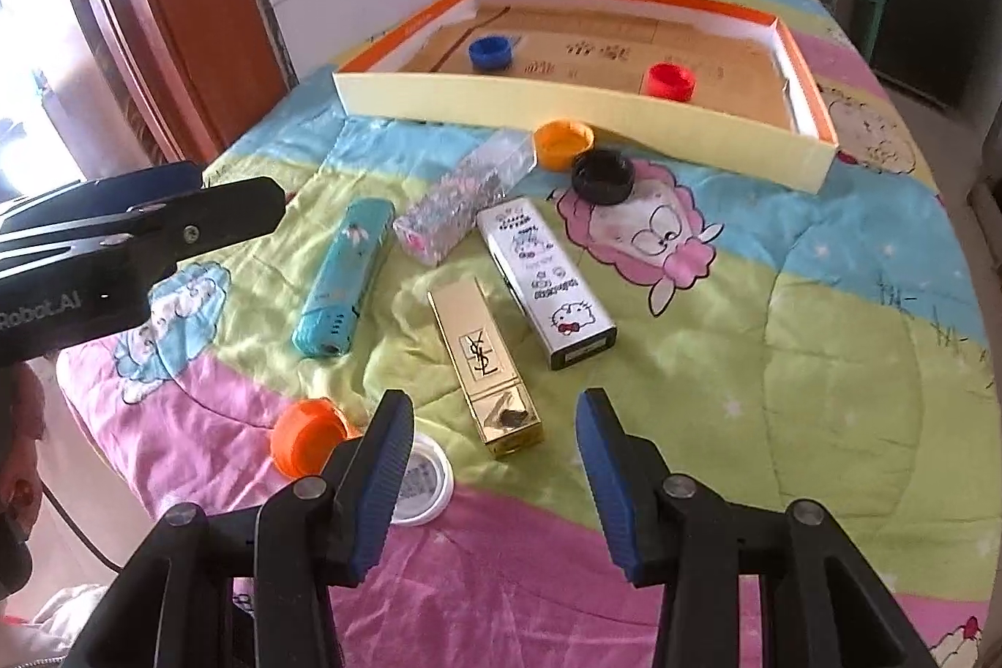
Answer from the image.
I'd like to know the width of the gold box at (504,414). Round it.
0.02 meters

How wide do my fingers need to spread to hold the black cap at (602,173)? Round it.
0.03 meters

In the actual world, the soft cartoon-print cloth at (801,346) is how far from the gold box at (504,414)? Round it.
0.12 meters

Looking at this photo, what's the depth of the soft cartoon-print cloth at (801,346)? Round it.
0.15 meters

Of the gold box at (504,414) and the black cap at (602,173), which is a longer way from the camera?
The black cap

